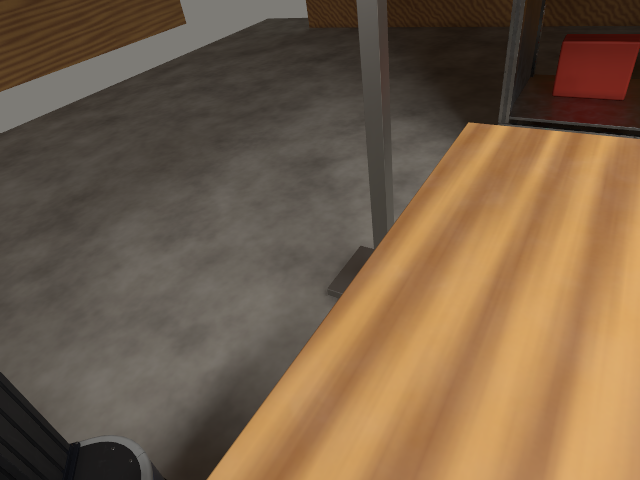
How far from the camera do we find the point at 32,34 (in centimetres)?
441.4

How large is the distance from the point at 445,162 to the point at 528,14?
5.603 feet

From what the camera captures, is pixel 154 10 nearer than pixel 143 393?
No

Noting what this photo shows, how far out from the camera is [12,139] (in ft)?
10.324

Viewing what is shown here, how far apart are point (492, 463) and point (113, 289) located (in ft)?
5.485

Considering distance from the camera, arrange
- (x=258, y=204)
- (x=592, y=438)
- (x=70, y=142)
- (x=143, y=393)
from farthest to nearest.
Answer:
1. (x=70, y=142)
2. (x=258, y=204)
3. (x=143, y=393)
4. (x=592, y=438)

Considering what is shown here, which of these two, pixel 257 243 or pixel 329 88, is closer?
pixel 257 243

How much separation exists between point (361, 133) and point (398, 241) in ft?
7.084

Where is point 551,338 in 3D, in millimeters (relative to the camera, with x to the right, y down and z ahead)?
(155, 66, 293)

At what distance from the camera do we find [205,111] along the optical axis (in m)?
3.083

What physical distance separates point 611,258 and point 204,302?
136.6cm

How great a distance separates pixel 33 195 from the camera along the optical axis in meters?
2.383

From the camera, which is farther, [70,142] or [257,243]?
[70,142]

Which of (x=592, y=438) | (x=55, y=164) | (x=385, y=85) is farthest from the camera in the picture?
(x=55, y=164)

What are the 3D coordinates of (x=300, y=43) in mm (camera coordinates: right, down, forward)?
(-190, -1916, 4261)

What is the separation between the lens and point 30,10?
435.2cm

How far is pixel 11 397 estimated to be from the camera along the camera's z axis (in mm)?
738

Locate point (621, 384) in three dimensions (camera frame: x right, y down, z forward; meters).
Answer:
(0.180, 0.086, 0.262)

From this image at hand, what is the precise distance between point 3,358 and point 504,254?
166.4 centimetres

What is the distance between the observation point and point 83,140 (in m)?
2.945

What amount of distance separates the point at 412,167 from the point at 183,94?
2202mm

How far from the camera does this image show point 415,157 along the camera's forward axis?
2163mm

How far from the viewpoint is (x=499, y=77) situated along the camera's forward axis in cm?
286.5
